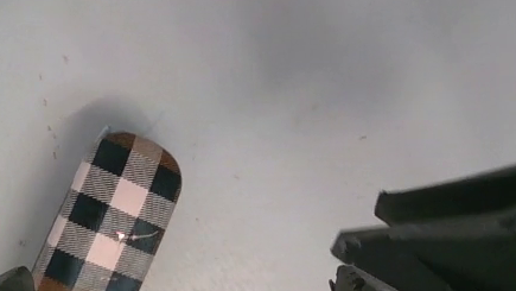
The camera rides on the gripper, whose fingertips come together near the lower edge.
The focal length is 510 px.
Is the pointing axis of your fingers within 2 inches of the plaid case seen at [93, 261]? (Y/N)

N.

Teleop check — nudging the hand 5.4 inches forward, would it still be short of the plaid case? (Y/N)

N.

